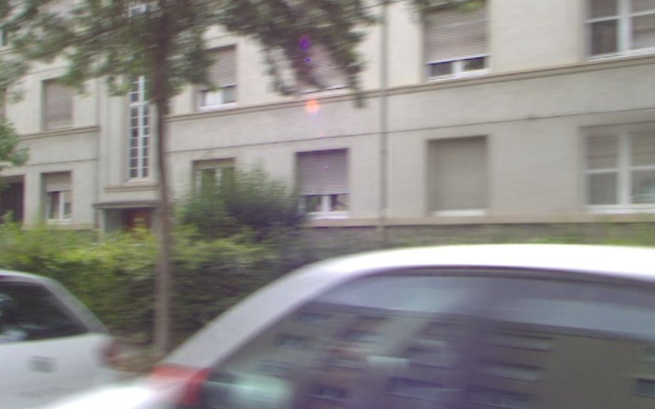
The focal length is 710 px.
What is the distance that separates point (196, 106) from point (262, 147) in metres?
2.77

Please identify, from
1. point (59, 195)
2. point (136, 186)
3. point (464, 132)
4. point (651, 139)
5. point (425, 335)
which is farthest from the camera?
point (59, 195)

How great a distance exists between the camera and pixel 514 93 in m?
15.3

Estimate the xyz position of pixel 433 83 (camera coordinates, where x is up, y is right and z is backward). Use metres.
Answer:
(2.71, 2.47, -16.57)

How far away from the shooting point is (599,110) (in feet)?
47.0

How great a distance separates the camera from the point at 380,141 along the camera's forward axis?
16996 millimetres

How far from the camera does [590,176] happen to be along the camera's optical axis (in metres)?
14.5

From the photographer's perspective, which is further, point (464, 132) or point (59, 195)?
point (59, 195)

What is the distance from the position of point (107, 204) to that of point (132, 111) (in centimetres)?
296

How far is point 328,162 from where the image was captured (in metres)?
18.0

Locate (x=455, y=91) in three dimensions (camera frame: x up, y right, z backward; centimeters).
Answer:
(244, 289, -1602)

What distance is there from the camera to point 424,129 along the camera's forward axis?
16.4 m

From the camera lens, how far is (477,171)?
15.8 metres

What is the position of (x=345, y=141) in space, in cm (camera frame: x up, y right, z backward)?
(149, 46, -1750)

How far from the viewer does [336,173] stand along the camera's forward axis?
17.8 meters

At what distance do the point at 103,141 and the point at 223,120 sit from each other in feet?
16.4

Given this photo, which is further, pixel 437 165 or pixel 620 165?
pixel 437 165

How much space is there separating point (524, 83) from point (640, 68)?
2319 mm

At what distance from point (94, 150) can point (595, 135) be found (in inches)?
595

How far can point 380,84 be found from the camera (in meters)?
17.1

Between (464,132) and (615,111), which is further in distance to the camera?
(464,132)

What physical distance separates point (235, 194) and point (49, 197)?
13.1 metres

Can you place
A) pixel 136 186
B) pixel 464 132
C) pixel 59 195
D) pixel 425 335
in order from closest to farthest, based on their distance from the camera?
pixel 425 335 → pixel 464 132 → pixel 136 186 → pixel 59 195
